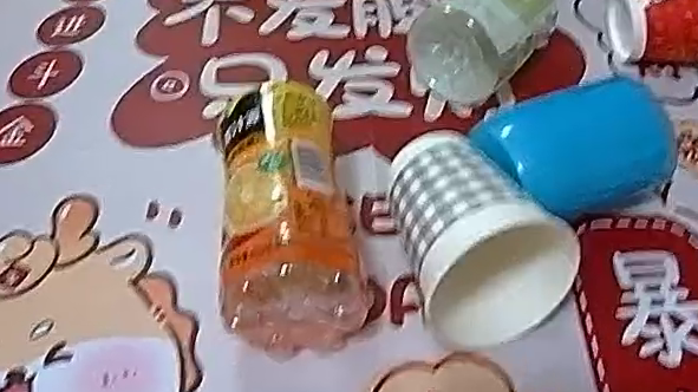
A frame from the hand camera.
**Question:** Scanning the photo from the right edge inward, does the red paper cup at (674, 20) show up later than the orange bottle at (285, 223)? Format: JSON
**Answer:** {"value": "no"}

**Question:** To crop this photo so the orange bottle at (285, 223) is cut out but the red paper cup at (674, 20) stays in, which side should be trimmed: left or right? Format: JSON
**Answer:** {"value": "left"}

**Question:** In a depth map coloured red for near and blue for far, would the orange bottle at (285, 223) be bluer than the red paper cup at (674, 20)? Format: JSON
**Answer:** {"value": "no"}

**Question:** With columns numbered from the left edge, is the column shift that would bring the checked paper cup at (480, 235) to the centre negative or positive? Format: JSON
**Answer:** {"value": "negative"}

